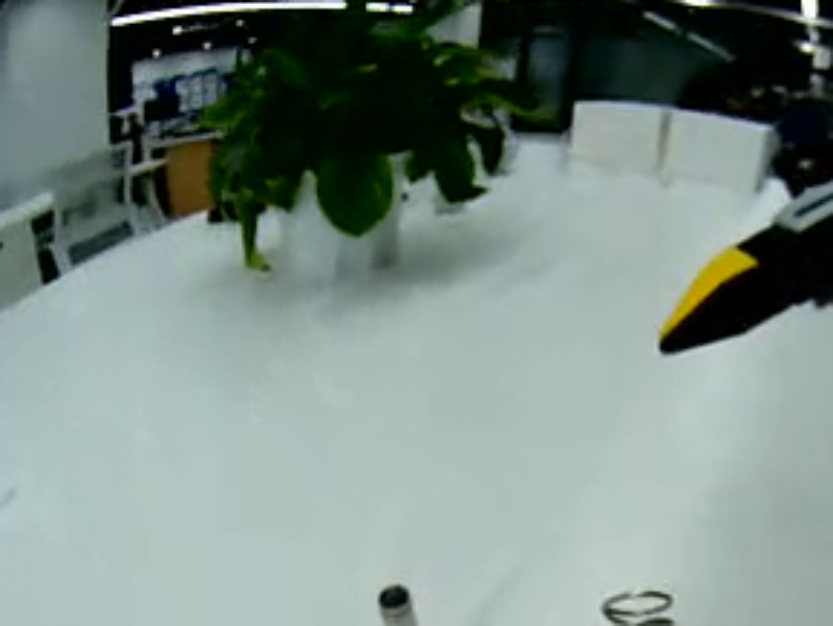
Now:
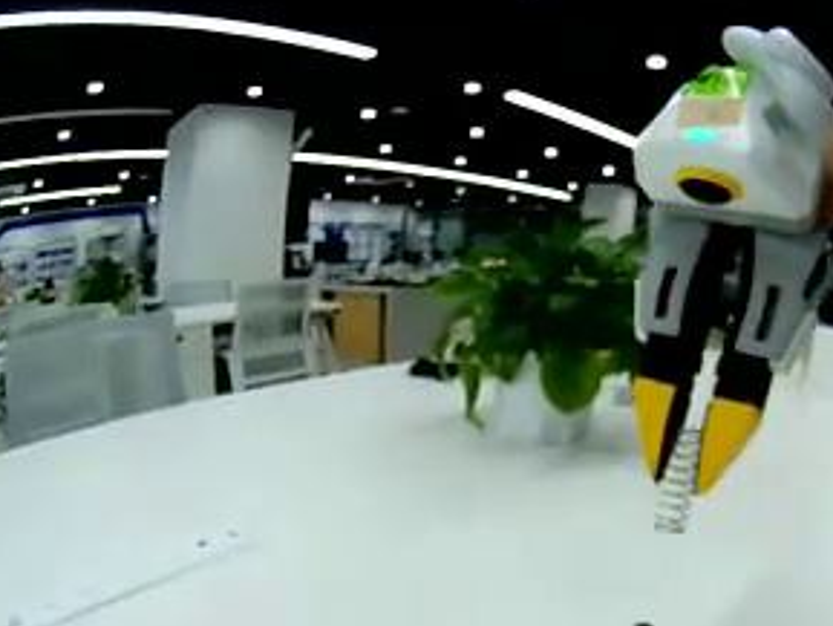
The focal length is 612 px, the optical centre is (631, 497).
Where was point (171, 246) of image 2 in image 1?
out of view
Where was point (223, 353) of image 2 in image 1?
[48, 246]
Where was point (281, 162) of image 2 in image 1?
[98, 31]
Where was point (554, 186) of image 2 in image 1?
[394, 0]
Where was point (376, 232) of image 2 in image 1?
[209, 78]
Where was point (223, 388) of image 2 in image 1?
[53, 281]
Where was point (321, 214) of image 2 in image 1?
[149, 73]
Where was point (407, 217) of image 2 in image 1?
[241, 57]
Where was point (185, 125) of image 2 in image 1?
out of view
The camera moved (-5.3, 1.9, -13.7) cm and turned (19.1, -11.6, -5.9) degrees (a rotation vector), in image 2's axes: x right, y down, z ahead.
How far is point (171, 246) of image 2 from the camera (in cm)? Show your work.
Same point in image 1: out of view, so can't triangulate
Depth ~ 397.6 cm
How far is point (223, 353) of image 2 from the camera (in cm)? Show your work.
Same point in image 1: (48, 246)
Lens distortion: too large to triangulate
Depth ~ 244.7 cm
